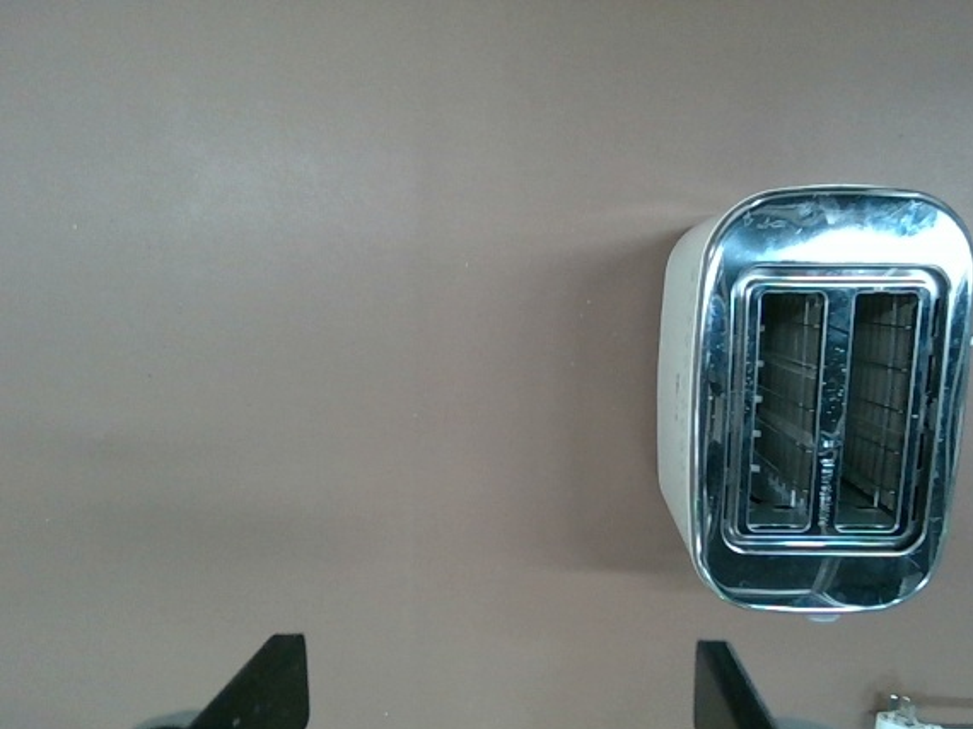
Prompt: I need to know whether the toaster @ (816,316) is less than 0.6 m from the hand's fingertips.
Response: Yes

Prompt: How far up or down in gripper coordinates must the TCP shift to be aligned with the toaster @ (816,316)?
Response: 0.089 m up

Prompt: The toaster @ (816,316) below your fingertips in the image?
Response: No

